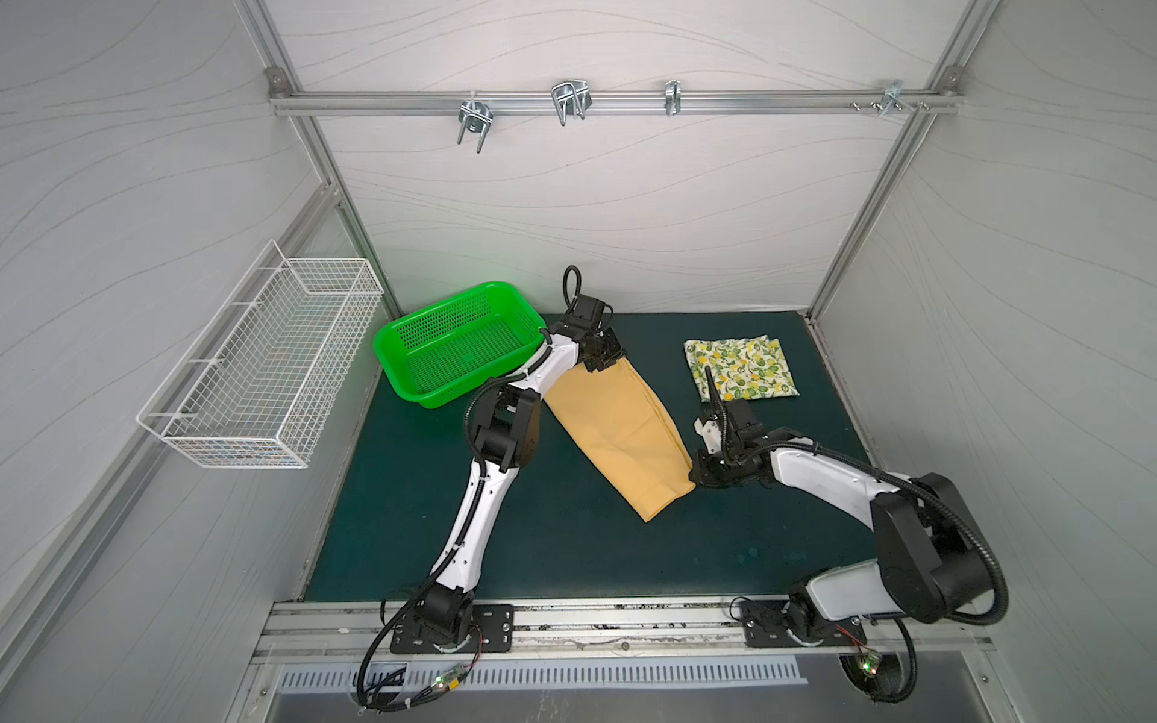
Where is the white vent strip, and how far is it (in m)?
(686, 671), 0.717 m
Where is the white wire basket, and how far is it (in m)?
(290, 339), 0.756 m
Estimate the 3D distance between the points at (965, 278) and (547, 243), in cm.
84.8
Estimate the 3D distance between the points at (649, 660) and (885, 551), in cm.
44.6
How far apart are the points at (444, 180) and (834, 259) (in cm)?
98.0
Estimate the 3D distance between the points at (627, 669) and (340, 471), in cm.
72.4
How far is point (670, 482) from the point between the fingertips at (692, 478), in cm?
4.9
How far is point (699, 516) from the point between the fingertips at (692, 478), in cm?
7.5
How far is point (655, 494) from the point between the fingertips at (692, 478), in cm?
8.8
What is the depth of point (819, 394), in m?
1.078
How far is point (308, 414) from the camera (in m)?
0.608
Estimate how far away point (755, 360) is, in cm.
112.1
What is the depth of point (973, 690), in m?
0.710
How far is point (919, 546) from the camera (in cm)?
44.4
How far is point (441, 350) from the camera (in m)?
1.147
